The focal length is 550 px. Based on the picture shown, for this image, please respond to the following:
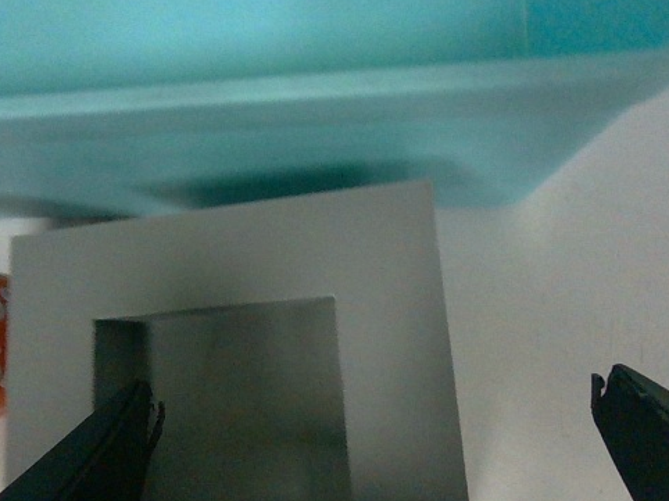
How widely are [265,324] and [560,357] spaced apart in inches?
4.22

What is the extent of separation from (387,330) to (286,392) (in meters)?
0.025

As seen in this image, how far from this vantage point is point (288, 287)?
110 mm

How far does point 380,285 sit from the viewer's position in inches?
4.21

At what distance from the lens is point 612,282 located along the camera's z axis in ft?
0.586

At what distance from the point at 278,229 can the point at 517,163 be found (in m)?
0.060

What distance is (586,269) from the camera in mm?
180

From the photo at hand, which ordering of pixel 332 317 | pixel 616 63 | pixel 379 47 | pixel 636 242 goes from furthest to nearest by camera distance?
1. pixel 379 47
2. pixel 636 242
3. pixel 332 317
4. pixel 616 63

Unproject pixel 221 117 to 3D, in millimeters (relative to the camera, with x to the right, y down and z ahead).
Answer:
(-21, -25, 104)

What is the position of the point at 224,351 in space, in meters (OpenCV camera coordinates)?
(-0.024, 0.022, 0.117)

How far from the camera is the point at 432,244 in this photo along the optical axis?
0.352 ft

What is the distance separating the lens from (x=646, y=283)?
177 millimetres

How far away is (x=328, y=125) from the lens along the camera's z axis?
108mm

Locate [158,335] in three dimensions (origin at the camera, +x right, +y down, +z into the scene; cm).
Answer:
(-3.9, 1.9, 12.0)

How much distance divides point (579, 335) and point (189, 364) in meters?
0.124

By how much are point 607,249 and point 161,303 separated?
14.1cm

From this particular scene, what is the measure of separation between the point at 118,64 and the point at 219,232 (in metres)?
0.138

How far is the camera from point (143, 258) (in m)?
0.116

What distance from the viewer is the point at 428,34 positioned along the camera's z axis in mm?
200

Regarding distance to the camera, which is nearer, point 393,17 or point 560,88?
point 560,88

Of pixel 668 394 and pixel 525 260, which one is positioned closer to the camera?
pixel 668 394

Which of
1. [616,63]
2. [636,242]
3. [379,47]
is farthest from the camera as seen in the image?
[379,47]

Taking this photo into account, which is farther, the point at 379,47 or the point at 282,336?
the point at 379,47
